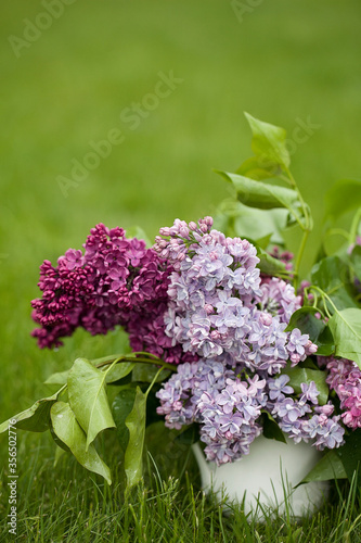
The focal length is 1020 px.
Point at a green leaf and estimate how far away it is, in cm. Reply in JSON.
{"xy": [136, 439], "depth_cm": 97.1}
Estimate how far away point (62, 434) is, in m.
0.942
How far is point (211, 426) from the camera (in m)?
0.963
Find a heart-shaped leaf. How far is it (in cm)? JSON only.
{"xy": [89, 398], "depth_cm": 95.5}
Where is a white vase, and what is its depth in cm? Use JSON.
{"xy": [267, 478], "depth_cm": 102.8}
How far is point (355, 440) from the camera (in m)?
1.006
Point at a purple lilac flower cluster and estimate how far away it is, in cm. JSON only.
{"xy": [233, 345], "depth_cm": 97.1}
